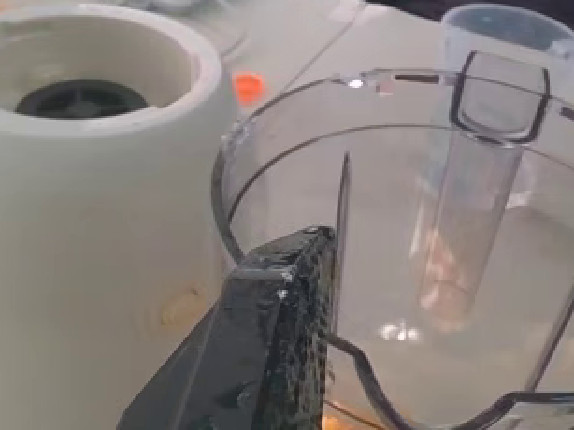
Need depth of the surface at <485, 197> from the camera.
Looks like 24.5 centimetres.
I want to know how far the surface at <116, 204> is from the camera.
25.3 centimetres.
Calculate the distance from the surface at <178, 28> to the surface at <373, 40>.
Roughly 41.8 centimetres.
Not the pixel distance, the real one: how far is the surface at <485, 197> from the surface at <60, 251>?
They're about 14.1 centimetres apart.
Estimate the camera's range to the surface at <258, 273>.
It's roughly 8.1 centimetres from the lens.
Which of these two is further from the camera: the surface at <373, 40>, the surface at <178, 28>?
The surface at <373, 40> is further.
